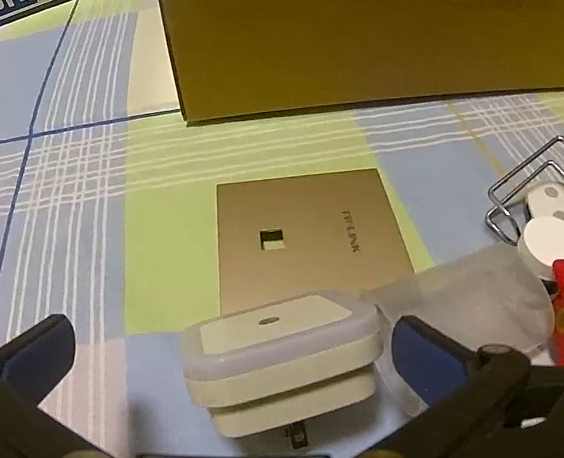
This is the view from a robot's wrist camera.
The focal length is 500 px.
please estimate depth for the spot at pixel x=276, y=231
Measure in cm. 24.2 cm
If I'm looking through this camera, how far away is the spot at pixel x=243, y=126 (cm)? 31.3 cm
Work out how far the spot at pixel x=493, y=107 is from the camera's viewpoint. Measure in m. 0.319 m
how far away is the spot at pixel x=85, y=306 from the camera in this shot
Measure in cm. 22.4 cm
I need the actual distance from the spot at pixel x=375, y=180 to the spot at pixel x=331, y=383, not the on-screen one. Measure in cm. 14.0 cm
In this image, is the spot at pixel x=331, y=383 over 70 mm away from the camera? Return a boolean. true
